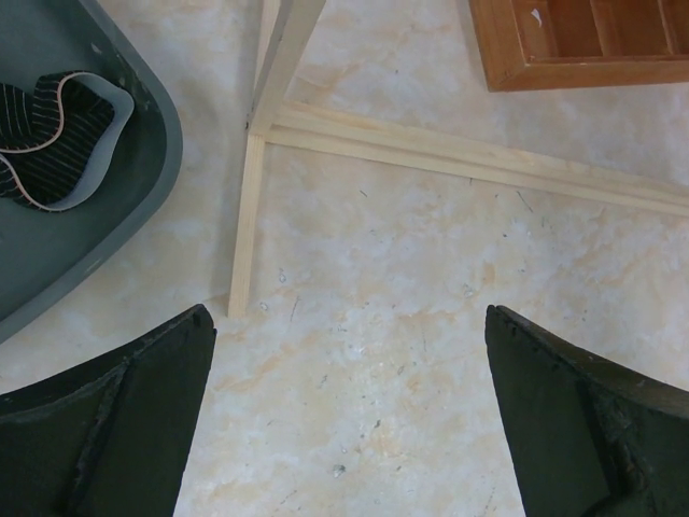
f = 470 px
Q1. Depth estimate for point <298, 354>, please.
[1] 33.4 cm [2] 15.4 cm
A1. 1

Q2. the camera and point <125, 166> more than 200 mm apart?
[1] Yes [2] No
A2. 1

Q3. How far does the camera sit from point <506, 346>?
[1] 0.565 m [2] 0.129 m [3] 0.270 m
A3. 2

